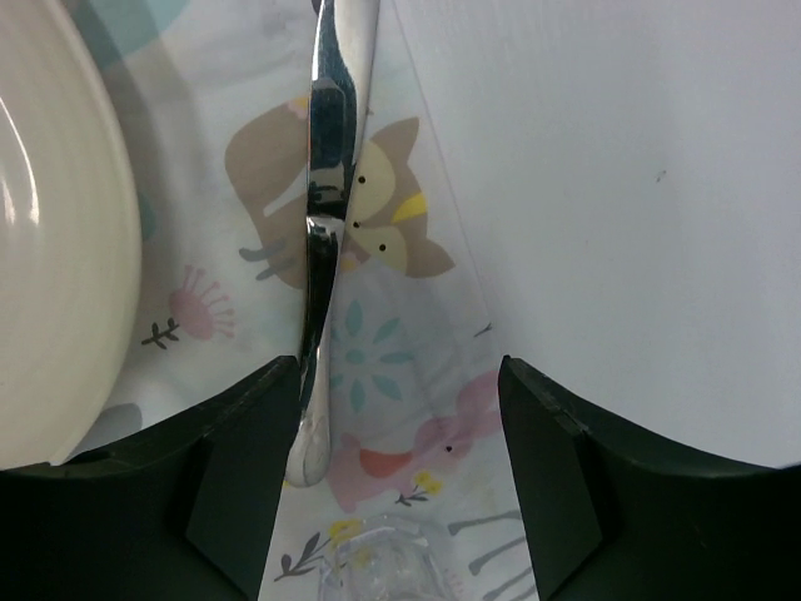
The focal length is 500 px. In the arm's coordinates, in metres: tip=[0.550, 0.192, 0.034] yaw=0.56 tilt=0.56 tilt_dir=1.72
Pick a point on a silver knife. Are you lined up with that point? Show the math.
Silver knife: at (328, 226)
Spot straight below the gripper: (381, 337)
Error right in the picture ≈ -0.016 m
Error up in the picture ≈ 0.040 m
Picture right, in the arm's axes = (cos(yaw), sin(yaw)) = (cos(0.56), sin(0.56)) = (0.847, 0.531)
Picture up, in the arm's axes = (-sin(yaw), cos(yaw)) = (-0.531, 0.847)
Move = error right * picture right + error up * picture up = -0.016 * (0.847, 0.531) + 0.040 * (-0.531, 0.847) = (-0.035, 0.025) m
New position = tip + move = (0.550, 0.192) + (-0.035, 0.025) = (0.515, 0.217) m
Distance to move = sqrt((-0.035)^2 + 0.025^2) = 0.043 m
Lined up (within 0.02 m)? 0.043 >= 0.02, so no
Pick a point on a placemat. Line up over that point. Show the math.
Placemat: at (413, 377)
Spot straight below the gripper: (381, 337)
Error right in the picture ≈ 0.012 m
Error up in the picture ≈ -0.017 m
Picture right, in the arm's axes = (cos(yaw), sin(yaw)) = (cos(0.56), sin(0.56)) = (0.847, 0.531)
Picture up, in the arm's axes = (-sin(yaw), cos(yaw)) = (-0.531, 0.847)
Move = error right * picture right + error up * picture up = 0.012 * (0.847, 0.531) + (-0.017) * (-0.531, 0.847) = (0.019, -0.008) m
New position = tip + move = (0.550, 0.192) + (0.019, -0.008) = (0.569, 0.184) m
Distance to move = sqrt(0.019^2 + (-0.008)^2) = 0.021 m
Already lined up (within 0.02 m)? 0.021 >= 0.02, so no
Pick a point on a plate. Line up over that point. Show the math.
Plate: at (50, 251)
Spot straight below the gripper: (381, 337)
Error right in the picture ≈ -0.095 m
Error up in the picture ≈ 0.037 m
Picture right, in the arm's axes = (cos(yaw), sin(yaw)) = (cos(0.56), sin(0.56)) = (0.847, 0.531)
Picture up, in the arm's axes = (-sin(yaw), cos(yaw)) = (-0.531, 0.847)
Move = error right * picture right + error up * picture up = -0.095 * (0.847, 0.531) + 0.037 * (-0.531, 0.847) = (-0.100, -0.019) m
New position = tip + move = (0.550, 0.192) + (-0.100, -0.019) = (0.450, 0.173) m
Distance to move = sqrt((-0.100)^2 + (-0.019)^2) = 0.102 m
Already lined up (within 0.02 m)? 0.102 >= 0.02, so no
